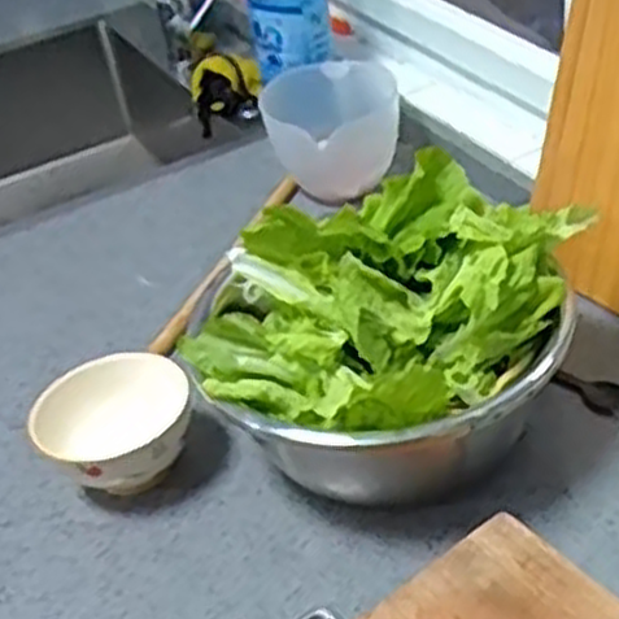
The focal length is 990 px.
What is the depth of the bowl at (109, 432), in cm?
75.0
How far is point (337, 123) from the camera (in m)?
0.990
